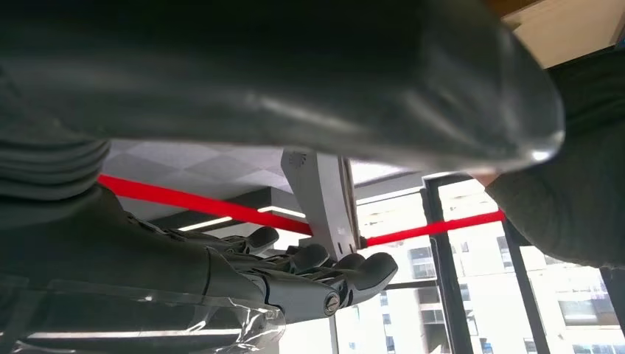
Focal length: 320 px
> Point x=231, y=210 — depth? Tell me briefly.
Estimated at 98.1cm.
